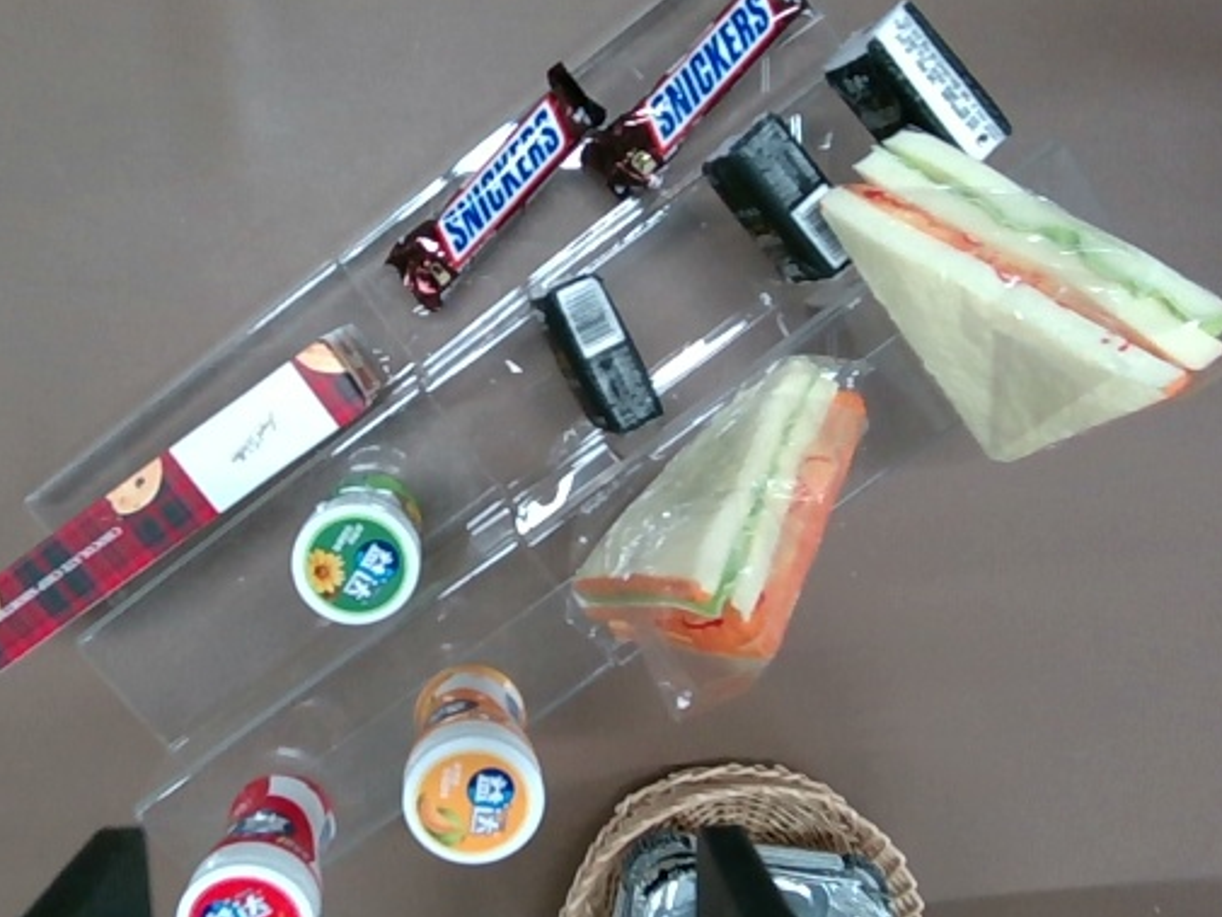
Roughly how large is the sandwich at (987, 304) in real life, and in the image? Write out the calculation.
Physical size ≈ 14.6 cm
Endpoints: (823, 202), (1150, 405)
Size in the image = √((1150 − 823)² + (405 − 202)²) = 385 px
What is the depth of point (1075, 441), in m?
0.57
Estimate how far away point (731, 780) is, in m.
0.58
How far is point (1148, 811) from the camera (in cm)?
62.5
